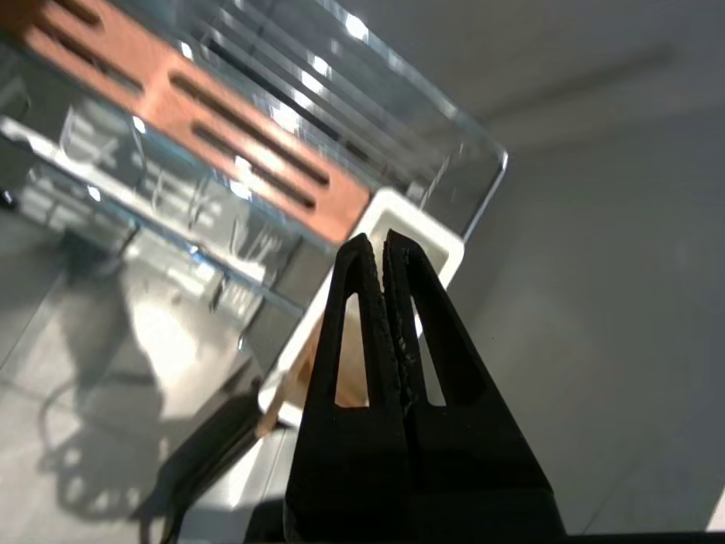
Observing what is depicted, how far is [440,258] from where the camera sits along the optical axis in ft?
1.149

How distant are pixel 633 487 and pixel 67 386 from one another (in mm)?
848

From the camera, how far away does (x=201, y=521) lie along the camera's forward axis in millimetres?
654

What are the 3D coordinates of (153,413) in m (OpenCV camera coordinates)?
(-0.361, 0.244, 0.850)

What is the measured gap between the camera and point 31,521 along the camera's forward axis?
0.805 meters

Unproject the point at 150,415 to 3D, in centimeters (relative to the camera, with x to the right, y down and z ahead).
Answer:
(-36.6, 24.7, 84.9)

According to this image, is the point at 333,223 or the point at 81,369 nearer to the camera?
the point at 333,223

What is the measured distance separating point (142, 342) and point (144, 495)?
27.1 centimetres

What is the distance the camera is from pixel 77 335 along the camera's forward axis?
0.804 m

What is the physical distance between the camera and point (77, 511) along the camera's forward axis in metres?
0.825

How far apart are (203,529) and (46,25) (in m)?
0.618

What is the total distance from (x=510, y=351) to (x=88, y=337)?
0.716 meters

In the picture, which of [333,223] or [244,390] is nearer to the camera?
[333,223]

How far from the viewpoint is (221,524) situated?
659 mm

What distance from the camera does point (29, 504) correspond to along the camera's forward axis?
31.54 inches

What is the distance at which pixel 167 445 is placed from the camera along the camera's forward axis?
86.1 cm

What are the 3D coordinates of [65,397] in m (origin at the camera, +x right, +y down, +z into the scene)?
(-0.491, 0.207, 0.805)

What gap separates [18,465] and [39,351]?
192 millimetres

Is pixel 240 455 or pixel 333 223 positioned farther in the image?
pixel 240 455

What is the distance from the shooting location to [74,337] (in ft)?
2.632

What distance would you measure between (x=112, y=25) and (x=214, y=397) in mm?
720
